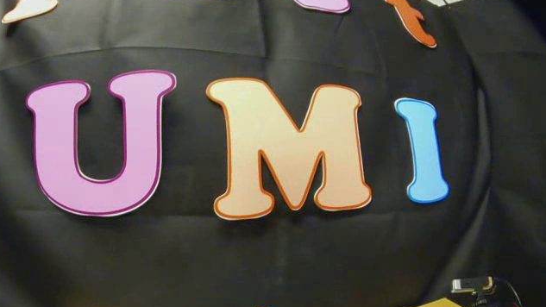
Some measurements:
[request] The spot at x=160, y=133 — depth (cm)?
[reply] I'd estimate 46.4 centimeters.
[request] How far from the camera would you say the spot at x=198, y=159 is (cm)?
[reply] Estimated at 48.4 centimeters.
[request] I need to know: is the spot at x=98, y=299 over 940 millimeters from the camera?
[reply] No
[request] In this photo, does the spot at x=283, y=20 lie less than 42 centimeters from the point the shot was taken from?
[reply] No
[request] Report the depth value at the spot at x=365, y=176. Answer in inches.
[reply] It's 22.4 inches away.
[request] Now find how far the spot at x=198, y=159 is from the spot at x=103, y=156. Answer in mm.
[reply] Around 182 millimeters.
